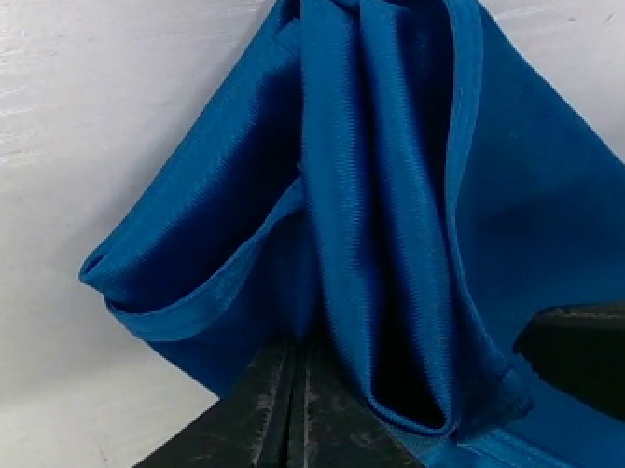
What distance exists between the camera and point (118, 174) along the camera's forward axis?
150mm

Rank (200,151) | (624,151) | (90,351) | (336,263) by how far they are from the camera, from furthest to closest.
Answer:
(624,151) > (90,351) > (200,151) > (336,263)

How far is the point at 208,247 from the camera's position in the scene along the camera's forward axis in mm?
143

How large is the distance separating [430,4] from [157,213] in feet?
0.21

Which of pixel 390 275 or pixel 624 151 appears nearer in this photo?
pixel 390 275

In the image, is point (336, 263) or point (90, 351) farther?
point (90, 351)

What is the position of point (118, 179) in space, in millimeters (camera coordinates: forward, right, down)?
(150, -39, -11)

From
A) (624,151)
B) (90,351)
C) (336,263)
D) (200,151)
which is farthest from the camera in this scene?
(624,151)

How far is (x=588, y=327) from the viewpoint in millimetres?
111

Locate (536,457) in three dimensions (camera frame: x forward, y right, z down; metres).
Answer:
(0.198, 0.062, 0.062)

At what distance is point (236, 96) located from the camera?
0.458ft

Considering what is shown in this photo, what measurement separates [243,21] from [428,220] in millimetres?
59

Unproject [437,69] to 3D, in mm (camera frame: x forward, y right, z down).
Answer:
(133, 23, -30)

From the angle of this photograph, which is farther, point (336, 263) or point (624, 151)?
point (624, 151)

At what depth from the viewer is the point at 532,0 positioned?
0.16 m

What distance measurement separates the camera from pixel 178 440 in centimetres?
9.1

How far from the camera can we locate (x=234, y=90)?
141 millimetres

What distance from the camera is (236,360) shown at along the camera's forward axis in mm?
143

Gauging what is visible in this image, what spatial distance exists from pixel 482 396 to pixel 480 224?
2.03 inches

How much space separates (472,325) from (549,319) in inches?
0.48

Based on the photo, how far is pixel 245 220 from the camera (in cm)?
14.3

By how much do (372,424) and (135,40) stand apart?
8.8cm

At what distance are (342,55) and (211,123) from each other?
2.9 cm
